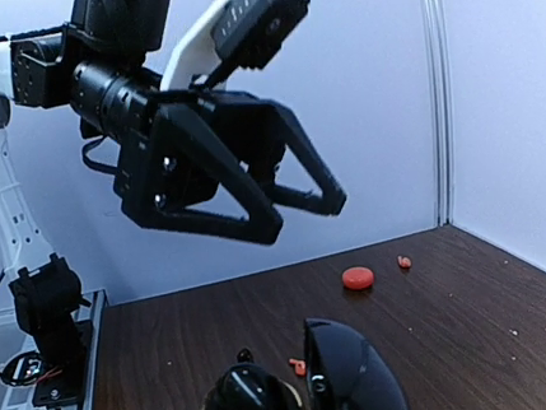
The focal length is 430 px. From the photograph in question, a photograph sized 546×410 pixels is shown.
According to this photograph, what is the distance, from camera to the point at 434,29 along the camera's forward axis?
79.7 cm

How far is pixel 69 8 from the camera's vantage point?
0.603 metres

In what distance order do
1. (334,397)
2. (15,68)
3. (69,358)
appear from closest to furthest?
(334,397), (15,68), (69,358)

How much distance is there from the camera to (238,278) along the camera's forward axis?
0.738m

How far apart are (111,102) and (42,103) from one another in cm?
7.6

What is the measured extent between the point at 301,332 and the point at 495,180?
0.482 meters

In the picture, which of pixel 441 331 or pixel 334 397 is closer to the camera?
pixel 334 397

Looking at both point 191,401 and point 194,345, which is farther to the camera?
point 194,345

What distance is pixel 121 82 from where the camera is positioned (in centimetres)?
25.9

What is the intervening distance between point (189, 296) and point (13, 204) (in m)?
0.330

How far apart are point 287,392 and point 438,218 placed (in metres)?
0.910

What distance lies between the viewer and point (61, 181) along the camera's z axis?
2.200 feet

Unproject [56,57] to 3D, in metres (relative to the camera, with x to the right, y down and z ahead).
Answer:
(-0.157, -0.112, 0.280)

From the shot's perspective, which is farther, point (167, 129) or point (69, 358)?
point (69, 358)

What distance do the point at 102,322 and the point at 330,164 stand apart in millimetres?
494

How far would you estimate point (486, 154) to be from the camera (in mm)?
755

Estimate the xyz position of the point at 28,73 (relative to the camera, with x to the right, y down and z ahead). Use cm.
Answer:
(-18.9, -10.7, 29.1)

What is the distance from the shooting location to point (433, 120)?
2.813 feet

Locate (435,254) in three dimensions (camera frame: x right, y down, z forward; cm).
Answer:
(29.5, 8.4, 74.0)

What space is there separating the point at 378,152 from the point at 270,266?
0.310 meters

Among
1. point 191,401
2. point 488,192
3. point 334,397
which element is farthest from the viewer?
point 488,192

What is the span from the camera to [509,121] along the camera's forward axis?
68.3 centimetres

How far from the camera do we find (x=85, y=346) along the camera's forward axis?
0.552m
